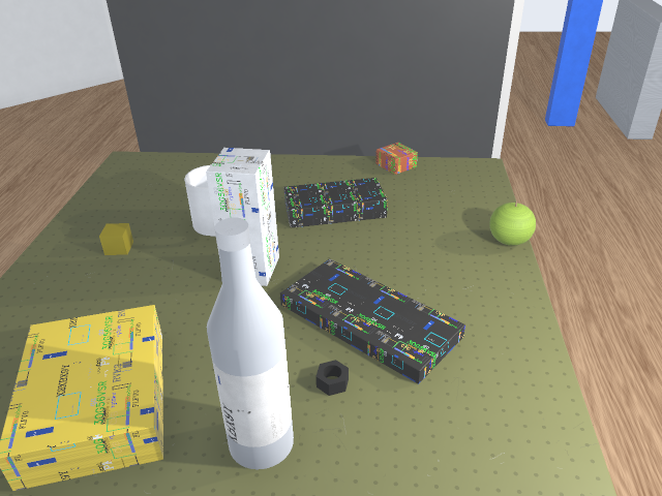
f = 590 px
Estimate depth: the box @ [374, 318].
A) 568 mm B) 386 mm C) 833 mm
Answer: C)
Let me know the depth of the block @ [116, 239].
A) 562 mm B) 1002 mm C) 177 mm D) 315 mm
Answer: B)
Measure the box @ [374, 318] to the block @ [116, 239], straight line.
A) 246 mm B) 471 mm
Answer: B)
